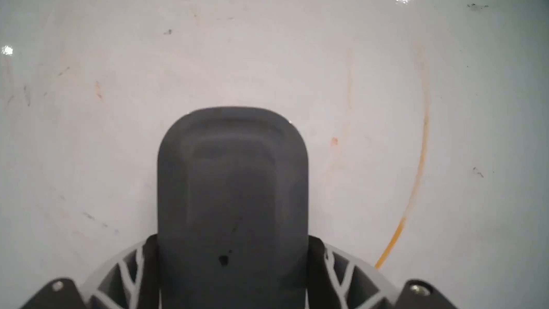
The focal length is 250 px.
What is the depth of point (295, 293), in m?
0.097
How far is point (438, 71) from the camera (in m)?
0.114
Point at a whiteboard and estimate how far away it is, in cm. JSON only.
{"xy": [54, 154], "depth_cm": 11.9}
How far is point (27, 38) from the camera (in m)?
0.115
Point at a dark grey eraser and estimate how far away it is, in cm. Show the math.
Pixel: (232, 243)
Endpoints: (159, 251), (307, 251)
Apparent size = 307 - 159 = 148 px
Actual size ≈ 5.8 cm
Depth = focal length · actual size / apparent size = 250 · 5.8 / 148 = 9.8 cm
